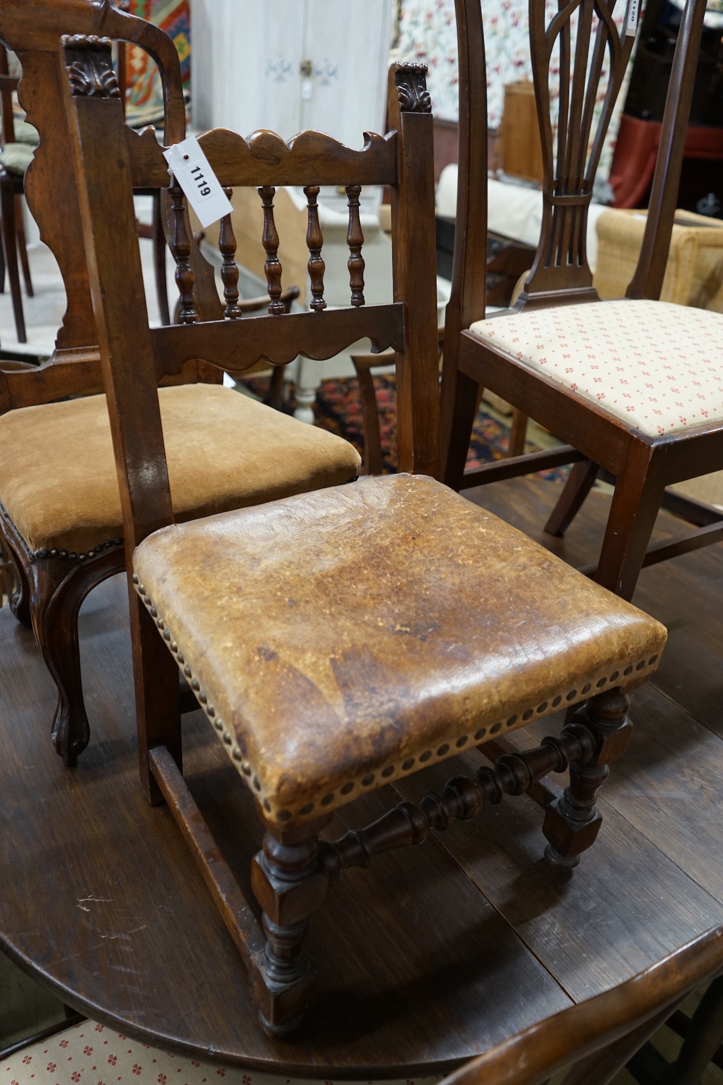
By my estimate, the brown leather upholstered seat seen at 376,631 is 95.5 cm from the camera.
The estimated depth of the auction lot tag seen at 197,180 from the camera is 105.0 cm.
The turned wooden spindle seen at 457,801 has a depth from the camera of 102.7 cm.
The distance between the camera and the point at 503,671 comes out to 93.5 cm.
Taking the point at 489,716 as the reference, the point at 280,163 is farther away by 18.3 cm.
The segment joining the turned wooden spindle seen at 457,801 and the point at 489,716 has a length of 14.4 cm.
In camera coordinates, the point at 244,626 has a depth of 94.4 cm.
